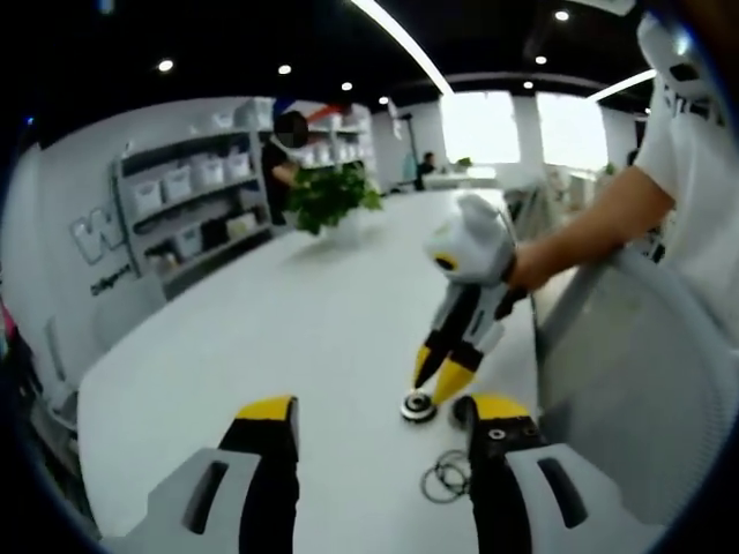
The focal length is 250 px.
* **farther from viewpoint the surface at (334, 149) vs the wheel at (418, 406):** the surface at (334, 149)
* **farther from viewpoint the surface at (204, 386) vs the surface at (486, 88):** the surface at (486, 88)
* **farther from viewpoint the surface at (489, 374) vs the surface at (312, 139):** the surface at (312, 139)
